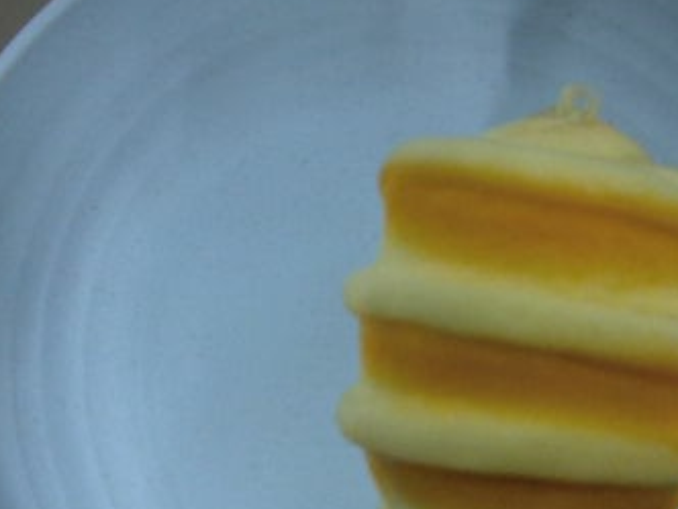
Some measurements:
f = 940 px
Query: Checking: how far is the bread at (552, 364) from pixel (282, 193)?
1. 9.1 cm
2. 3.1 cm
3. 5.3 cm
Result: 1
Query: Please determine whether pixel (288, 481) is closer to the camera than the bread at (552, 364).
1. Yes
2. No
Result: 2
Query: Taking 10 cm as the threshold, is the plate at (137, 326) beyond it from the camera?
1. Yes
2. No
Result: 1
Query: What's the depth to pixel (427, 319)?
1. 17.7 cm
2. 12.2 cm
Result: 2
